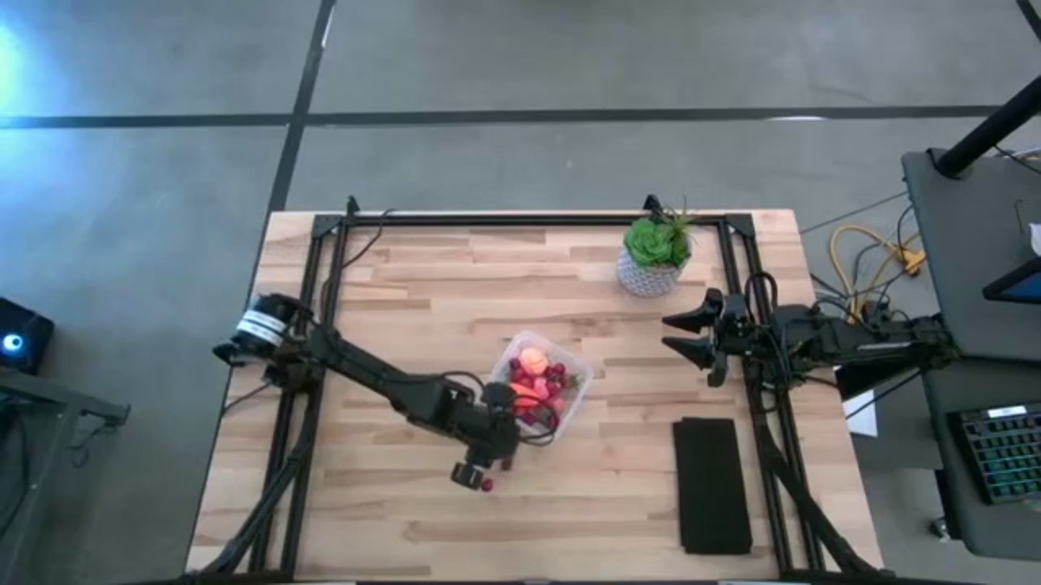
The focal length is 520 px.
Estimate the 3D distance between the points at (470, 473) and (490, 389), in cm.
14.9
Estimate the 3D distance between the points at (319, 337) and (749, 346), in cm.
64.7
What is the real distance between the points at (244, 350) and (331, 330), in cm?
11.0
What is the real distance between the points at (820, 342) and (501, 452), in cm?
52.8
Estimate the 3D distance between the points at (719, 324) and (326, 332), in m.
0.619
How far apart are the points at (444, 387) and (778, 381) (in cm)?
58.3
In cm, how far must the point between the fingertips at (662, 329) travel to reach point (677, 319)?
3.3
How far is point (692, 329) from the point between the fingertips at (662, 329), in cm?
6.2
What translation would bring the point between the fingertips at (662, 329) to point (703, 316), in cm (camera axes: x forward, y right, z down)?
0.1, 6.9, -2.2
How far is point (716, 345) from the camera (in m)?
0.843
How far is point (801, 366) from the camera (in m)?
0.890
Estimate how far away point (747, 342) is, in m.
0.829
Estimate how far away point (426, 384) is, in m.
0.764
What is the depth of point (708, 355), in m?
0.816
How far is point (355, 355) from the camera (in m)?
0.702
